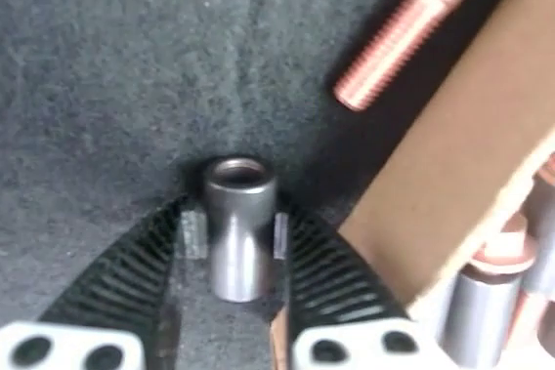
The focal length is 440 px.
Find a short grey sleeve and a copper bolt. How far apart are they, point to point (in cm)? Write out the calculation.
Short grey sleeve: pixel (239, 231), depth ~ 12.1 cm
Copper bolt: pixel (418, 13), depth ~ 11.8 cm
Gap across the image ~ 7.6 cm
Depth gap = 12.1 - 11.8 = 0.3 cm
Total distance = sqrt(gap across the image**2 + depth gap**2) = sqrt(7.6**2 + 0.3**2) = 7.6 cm
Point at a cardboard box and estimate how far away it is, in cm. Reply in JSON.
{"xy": [462, 158], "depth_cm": 11.5}
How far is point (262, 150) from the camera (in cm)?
13.5
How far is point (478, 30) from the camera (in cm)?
13.1
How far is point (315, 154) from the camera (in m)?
0.139
